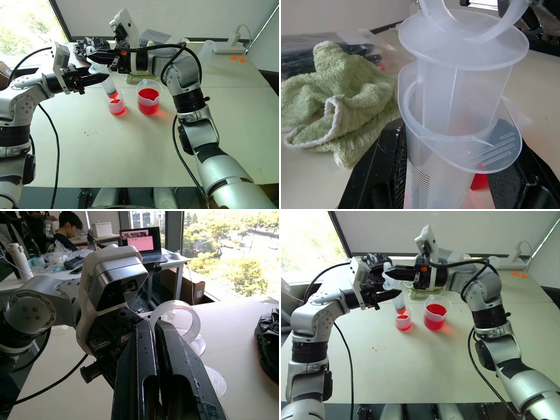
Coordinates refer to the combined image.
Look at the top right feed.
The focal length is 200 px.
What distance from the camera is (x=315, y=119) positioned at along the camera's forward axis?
352 mm

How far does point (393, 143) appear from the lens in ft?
0.222

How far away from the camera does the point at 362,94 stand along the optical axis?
34.3cm

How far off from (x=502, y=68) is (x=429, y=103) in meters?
0.024

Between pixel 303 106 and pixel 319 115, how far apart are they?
0.032m

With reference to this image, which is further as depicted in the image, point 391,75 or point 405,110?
point 391,75

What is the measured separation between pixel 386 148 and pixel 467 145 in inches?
1.05

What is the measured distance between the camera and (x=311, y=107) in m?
0.337

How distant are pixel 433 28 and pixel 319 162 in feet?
0.954

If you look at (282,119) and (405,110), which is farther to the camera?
(282,119)

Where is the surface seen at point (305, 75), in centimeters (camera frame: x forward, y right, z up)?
(34.8, -19.7, 4.9)

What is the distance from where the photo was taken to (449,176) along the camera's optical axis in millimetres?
80

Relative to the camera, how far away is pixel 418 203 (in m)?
0.097

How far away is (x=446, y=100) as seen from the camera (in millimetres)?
62

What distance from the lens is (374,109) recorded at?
1.089 feet

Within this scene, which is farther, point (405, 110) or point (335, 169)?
point (335, 169)

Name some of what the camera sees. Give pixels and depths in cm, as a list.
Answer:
- green cloth [328, 100]: 29.8 cm

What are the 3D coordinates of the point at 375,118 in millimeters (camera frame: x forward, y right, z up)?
(346, -78, -25)
